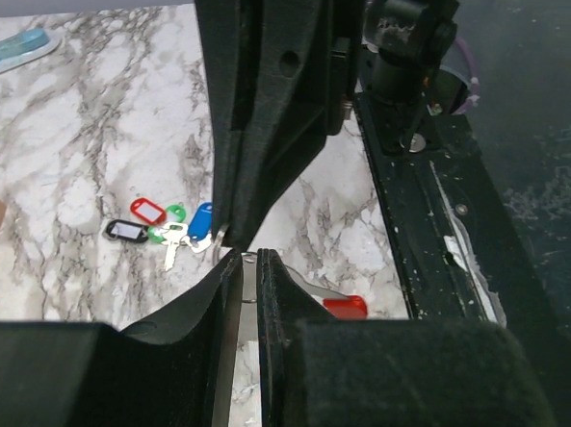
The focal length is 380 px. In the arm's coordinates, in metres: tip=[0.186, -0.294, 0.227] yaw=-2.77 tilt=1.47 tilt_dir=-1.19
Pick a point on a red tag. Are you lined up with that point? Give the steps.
Red tag: pixel (150, 213)
Spot straight below the gripper: (273, 368)
Error right in the image ≈ -0.129 m
Error up in the image ≈ 0.157 m
Image right, in the arm's axes = (cos(yaw), sin(yaw)) = (cos(-2.77), sin(-2.77)) = (-0.932, -0.363)
Image up, in the arm's axes = (-sin(yaw), cos(yaw)) = (0.363, -0.932)
Move = error right · image right + error up · image up = -0.129 · (-0.932, -0.363) + 0.157 · (0.363, -0.932) = (0.177, -0.099) m
New position = tip + move = (0.186, -0.294) + (0.177, -0.099) = (0.363, -0.393) m
Length of the move = √(0.177² + (-0.099)²) = 0.203 m
Lined up (within 0.02 m)? 0.203 ≥ 0.02, so no
